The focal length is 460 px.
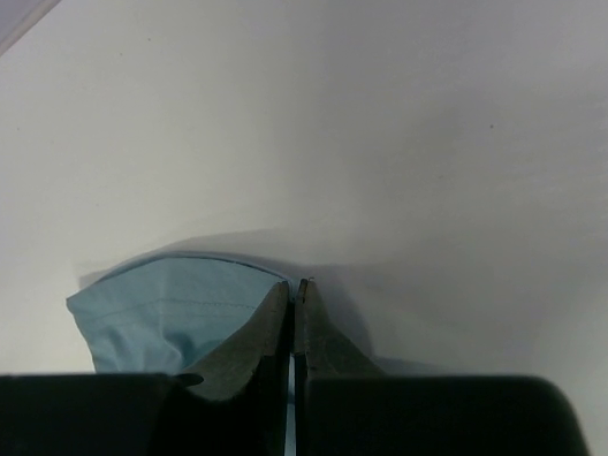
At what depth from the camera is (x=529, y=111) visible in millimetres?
124

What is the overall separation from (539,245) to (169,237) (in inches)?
6.13

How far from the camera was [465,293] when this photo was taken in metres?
0.146

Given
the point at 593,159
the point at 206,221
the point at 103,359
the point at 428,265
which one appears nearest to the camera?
the point at 593,159

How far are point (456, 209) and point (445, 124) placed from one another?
26 mm

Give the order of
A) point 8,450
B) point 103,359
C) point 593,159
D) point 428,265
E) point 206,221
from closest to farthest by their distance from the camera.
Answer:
point 8,450, point 593,159, point 428,265, point 206,221, point 103,359

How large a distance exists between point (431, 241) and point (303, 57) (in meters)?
0.076

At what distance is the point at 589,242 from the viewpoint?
0.406 ft

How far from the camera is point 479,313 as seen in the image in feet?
0.475

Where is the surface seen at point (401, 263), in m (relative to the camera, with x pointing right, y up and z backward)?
(0.033, -0.012, -0.155)

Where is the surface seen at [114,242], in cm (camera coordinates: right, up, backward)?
(-9.9, -0.8, -23.8)

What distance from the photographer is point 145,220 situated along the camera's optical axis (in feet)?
0.724

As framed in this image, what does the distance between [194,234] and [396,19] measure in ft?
0.402

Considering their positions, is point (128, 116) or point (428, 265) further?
point (128, 116)

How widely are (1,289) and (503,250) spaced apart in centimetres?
33.3

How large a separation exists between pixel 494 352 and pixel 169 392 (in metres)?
0.135

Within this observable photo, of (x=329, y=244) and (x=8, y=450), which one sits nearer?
(x=8, y=450)

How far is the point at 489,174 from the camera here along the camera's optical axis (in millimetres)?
133

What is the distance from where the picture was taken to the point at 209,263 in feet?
0.629

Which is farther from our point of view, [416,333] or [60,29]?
[60,29]

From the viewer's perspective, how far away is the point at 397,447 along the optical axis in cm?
3.0

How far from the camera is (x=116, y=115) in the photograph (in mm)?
213

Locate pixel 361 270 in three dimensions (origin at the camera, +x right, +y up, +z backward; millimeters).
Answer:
(21, -15, -164)
